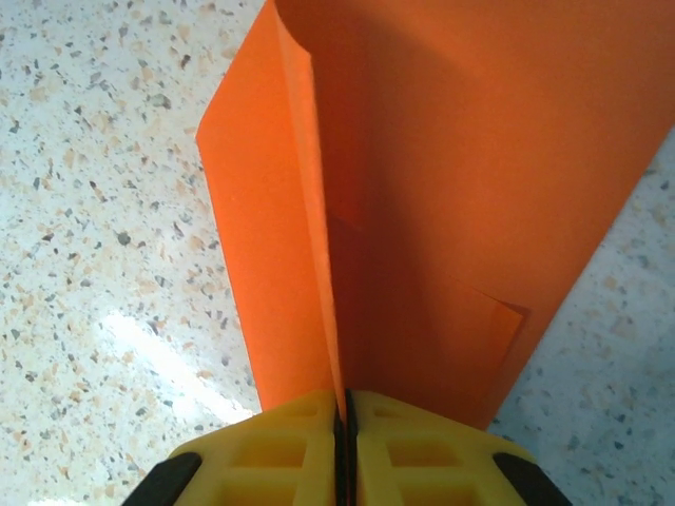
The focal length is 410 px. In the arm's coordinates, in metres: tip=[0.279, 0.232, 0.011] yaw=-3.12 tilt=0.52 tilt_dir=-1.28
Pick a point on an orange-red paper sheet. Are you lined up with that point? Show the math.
Orange-red paper sheet: pixel (423, 163)
Going straight down, the gripper lands at: (346, 408)
Offset right in the image ≈ 0.018 m
Offset up in the image ≈ 0.056 m
Image right, in the arm's axes = (cos(yaw), sin(yaw)) = (cos(-3.12), sin(-3.12)) = (-1.000, -0.022)
Image up, in the arm's axes = (-sin(yaw), cos(yaw)) = (0.022, -1.000)
Move = offset right × image right + offset up × image up = 0.018 × (-1.000, -0.022) + 0.056 × (0.022, -1.000) = (-0.017, -0.056) m
New position = tip + move = (0.279, 0.232) + (-0.017, -0.056) = (0.262, 0.176) m
Length of the move = √((-0.017)² + (-0.056)²) = 0.059 m
Lined up (within 0.02 m)? 0.059 ≥ 0.02, so no
